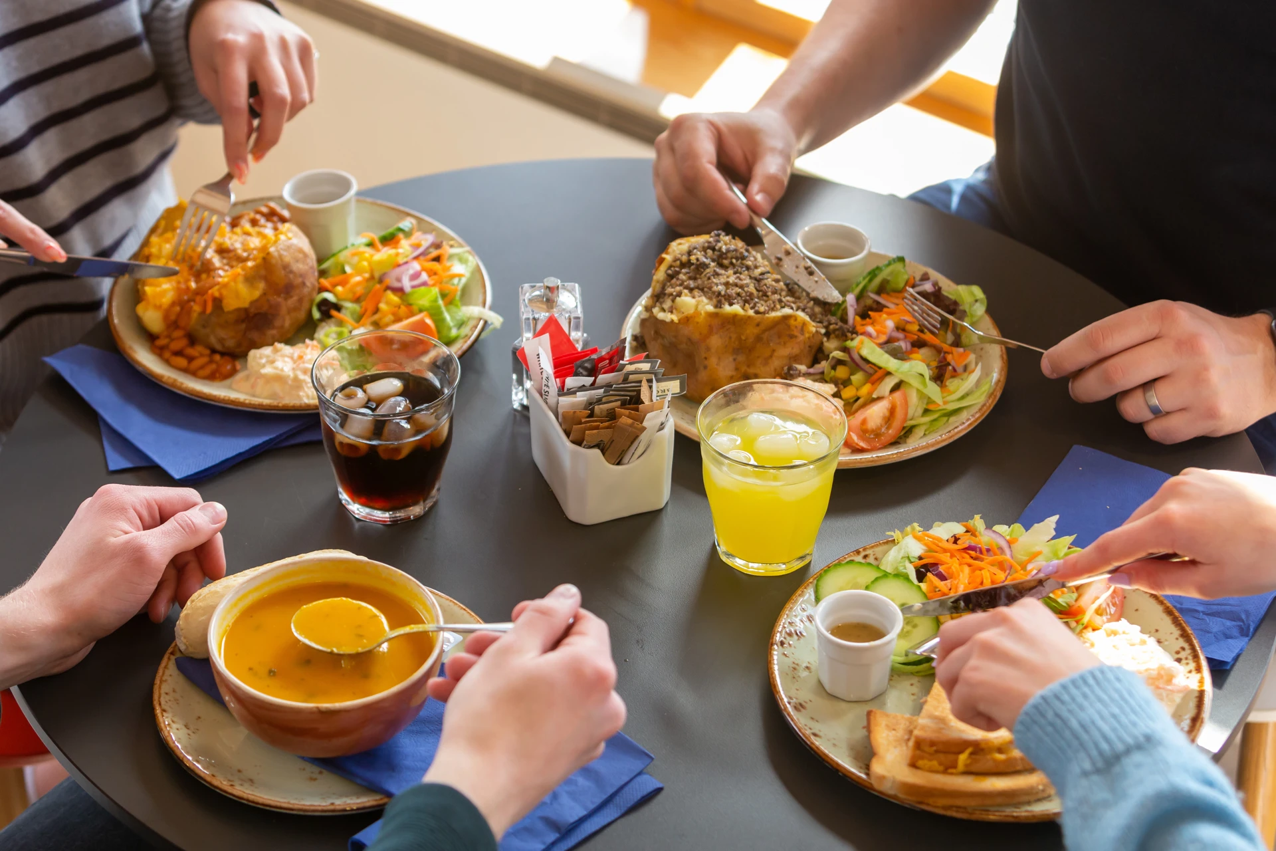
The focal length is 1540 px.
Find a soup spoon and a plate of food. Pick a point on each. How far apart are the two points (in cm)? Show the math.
Soup spoon: at (359, 625), depth ~ 88.6 cm
Plate of food: at (914, 703), depth ~ 91.0 cm
Gap across the image ~ 32.7 cm
Depth gap = 91.0 - 88.6 = 2.4 cm
Straight-line distance = sqrt(gap across the image**2 + depth gap**2) = sqrt(32.7**2 + 2.4**2) = 32.8 cm
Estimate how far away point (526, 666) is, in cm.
80.4
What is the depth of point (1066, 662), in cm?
82.2
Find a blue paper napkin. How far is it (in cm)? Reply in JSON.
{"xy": [167, 417], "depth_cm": 112.8}
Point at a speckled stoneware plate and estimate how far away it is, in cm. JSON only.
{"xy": [909, 693], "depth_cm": 91.7}
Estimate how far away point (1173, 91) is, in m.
1.26
